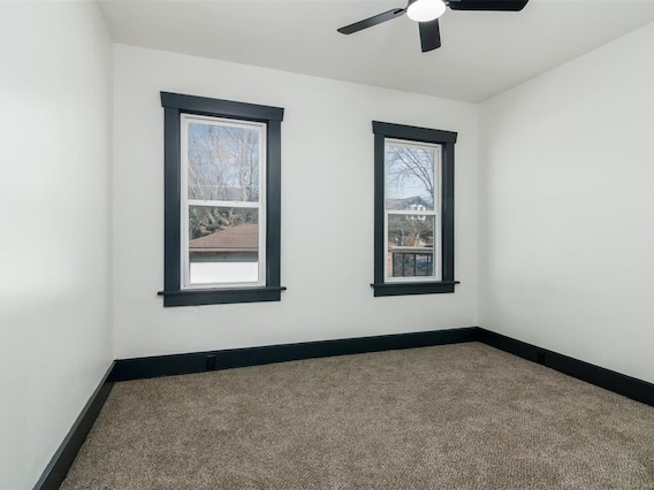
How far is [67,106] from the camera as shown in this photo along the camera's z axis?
6.22ft

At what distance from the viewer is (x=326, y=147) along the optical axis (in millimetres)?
3634

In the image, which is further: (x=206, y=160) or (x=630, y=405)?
(x=206, y=160)

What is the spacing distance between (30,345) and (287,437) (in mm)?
1334

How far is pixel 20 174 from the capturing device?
139cm

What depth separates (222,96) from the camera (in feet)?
10.9

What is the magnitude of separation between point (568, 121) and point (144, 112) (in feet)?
11.8

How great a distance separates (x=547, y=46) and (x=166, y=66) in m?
3.10

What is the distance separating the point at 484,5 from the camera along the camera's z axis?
213 cm

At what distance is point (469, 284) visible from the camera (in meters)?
4.23

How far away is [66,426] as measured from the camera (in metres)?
1.87

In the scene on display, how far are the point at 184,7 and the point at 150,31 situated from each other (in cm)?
48

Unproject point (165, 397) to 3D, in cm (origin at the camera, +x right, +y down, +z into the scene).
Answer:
(-115, 109, 270)

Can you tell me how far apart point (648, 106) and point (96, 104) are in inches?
149

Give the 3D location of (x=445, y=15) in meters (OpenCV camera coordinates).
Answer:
(0.82, -1.59, 2.57)

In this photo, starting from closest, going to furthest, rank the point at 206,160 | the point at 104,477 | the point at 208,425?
1. the point at 104,477
2. the point at 208,425
3. the point at 206,160

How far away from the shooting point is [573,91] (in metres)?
3.14

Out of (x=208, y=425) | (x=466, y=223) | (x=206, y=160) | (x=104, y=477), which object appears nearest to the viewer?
(x=104, y=477)

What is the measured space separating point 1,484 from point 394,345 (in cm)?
317

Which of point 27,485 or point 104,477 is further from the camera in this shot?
point 104,477

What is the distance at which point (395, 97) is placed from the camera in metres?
3.90

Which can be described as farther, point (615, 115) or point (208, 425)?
point (615, 115)

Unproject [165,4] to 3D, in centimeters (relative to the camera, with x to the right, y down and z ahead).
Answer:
(-107, -160, 251)
